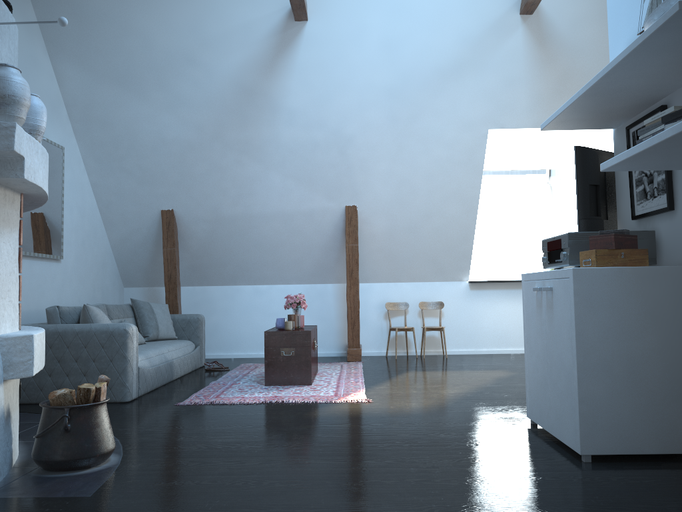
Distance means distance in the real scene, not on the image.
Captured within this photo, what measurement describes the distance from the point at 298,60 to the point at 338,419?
378 centimetres

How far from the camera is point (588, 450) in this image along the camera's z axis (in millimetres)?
2789

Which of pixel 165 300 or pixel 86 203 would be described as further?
pixel 165 300

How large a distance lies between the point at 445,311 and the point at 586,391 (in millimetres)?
4949

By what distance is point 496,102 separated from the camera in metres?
6.29

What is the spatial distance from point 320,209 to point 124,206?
2.35 metres

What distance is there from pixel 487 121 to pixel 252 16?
2.69 meters

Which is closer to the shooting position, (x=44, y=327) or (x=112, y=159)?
(x=44, y=327)

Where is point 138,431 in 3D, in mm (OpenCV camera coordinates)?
(-1241, 1073, 3626)

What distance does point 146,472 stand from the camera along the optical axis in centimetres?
277

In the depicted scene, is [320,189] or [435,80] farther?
[320,189]

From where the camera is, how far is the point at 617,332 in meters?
2.82

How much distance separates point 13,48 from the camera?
10.2 feet

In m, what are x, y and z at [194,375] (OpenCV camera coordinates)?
(-1.53, 1.24, 6.17)

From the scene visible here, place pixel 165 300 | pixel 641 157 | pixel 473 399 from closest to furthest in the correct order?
1. pixel 641 157
2. pixel 473 399
3. pixel 165 300

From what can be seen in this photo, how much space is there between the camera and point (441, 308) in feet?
25.0

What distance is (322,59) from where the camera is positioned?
19.8 ft

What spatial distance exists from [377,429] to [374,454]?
56 cm

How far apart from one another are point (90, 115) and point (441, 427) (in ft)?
16.6

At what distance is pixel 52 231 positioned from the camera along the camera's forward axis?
19.6ft

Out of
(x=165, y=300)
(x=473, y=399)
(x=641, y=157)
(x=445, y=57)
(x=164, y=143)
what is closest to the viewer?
(x=641, y=157)

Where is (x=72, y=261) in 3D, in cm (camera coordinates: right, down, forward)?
(-293, 6, 644)

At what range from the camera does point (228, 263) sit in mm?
7604
